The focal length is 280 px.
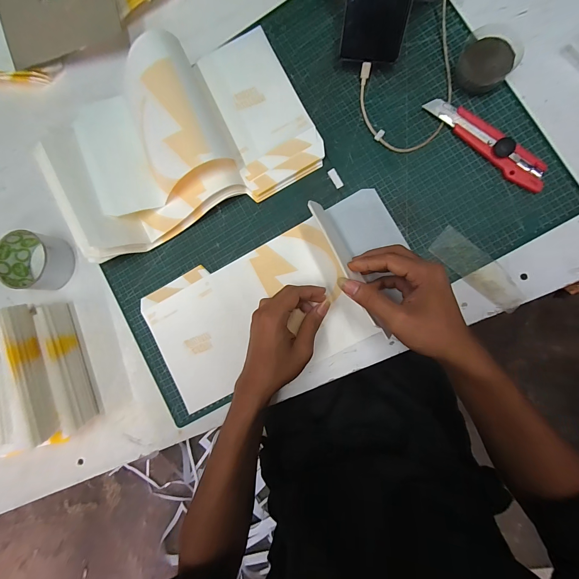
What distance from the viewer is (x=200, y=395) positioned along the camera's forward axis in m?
0.393

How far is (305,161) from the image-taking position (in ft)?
1.222

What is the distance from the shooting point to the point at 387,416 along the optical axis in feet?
1.340

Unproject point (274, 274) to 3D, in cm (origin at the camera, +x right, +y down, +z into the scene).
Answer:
(-2.0, -2.0, 38.3)

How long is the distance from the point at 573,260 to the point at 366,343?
0.263 metres

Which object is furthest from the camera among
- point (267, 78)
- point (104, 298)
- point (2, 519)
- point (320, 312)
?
point (2, 519)

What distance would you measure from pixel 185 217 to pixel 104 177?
12.3 cm

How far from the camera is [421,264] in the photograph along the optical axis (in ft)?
0.884

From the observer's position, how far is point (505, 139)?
13.38 inches

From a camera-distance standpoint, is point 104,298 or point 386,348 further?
point 104,298

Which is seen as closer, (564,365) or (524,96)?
(524,96)

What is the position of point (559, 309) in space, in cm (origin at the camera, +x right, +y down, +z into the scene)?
(86.0, 6.3, 90.3)

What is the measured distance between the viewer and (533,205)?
34.6cm

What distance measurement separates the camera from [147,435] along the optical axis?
1.330ft

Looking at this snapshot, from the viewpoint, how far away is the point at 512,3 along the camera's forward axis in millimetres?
367

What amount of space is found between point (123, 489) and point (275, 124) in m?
1.449

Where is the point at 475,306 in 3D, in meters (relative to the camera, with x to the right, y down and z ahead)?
(0.230, 0.021, 0.351)

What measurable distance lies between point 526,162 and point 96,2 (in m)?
0.608

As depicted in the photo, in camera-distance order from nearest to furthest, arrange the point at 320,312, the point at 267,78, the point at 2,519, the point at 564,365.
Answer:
1. the point at 320,312
2. the point at 267,78
3. the point at 564,365
4. the point at 2,519

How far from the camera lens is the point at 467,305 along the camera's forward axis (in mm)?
353

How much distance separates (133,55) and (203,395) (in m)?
0.441

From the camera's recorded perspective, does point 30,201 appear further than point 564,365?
No

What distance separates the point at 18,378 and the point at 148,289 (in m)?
0.178
